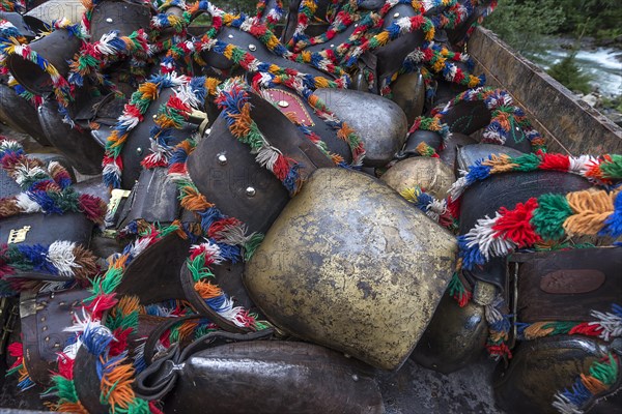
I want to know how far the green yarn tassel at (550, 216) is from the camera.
70.4 centimetres, roughly.

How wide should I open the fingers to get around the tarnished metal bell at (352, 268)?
Around 30.0 centimetres across.

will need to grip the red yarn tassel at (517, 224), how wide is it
My estimate is 7.1 centimetres.

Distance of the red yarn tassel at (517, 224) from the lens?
The red yarn tassel at (517, 224) sits about 74.8 centimetres away.

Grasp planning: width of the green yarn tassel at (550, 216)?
4.6 centimetres wide.

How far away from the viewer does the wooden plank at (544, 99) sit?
Roughly 151.6 centimetres.

